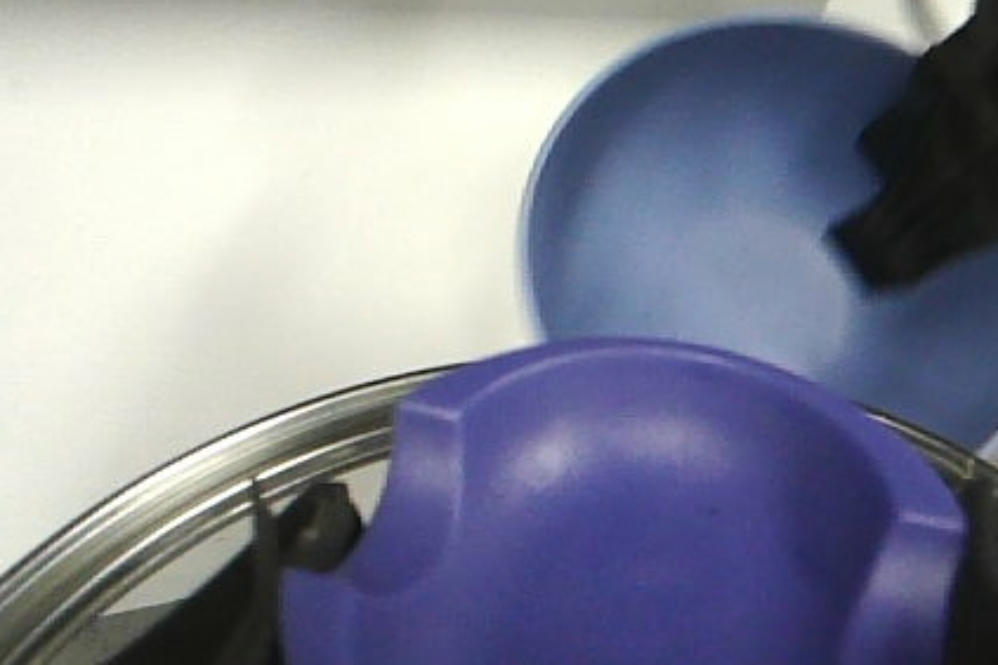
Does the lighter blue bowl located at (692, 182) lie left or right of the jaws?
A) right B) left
A
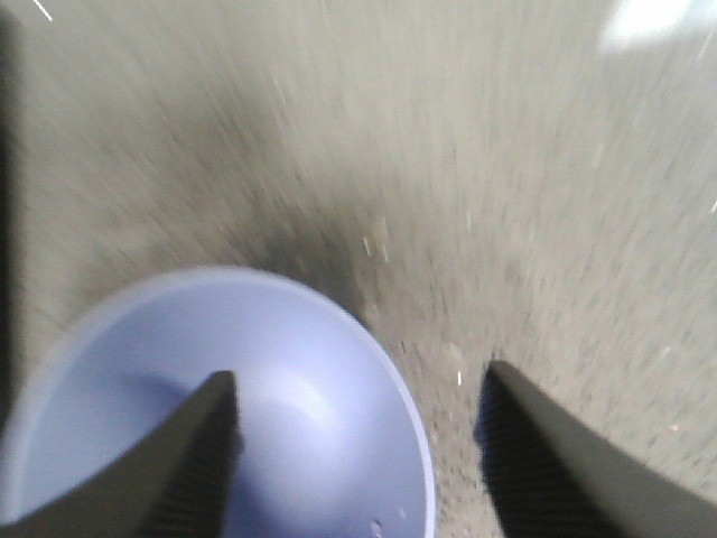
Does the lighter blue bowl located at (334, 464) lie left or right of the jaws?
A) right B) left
B
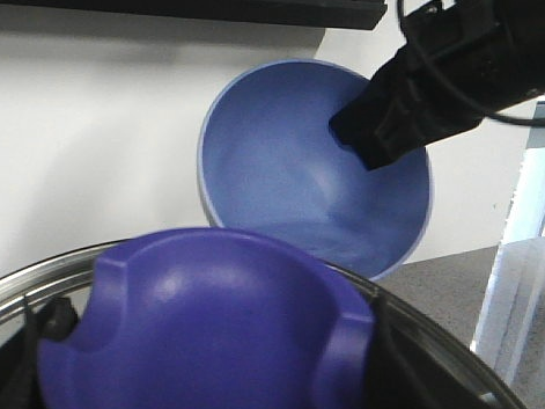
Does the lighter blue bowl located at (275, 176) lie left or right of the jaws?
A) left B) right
B
